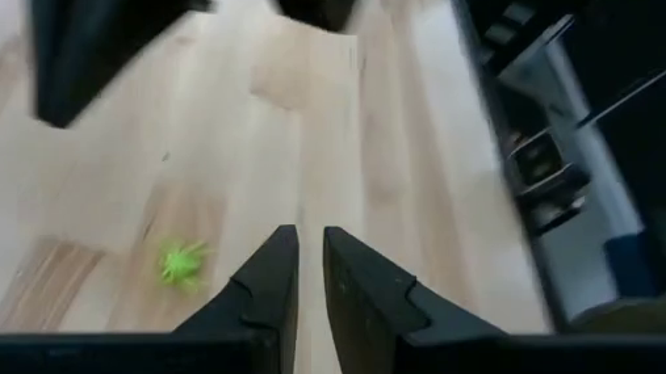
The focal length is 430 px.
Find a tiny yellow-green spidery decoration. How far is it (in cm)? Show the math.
Location: (180, 263)
Edge pixels: (178, 287), (185, 241)
Apparent span = sqrt((185 - 178)^2 + (287 - 241)^2) = 47 px
Physical span ≈ 2.4 cm
Distance = focal length * physical span / apparent span = 430 * 2.4 / 47 = 22.0 cm
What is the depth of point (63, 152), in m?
0.226
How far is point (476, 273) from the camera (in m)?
0.288
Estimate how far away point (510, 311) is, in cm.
27.9
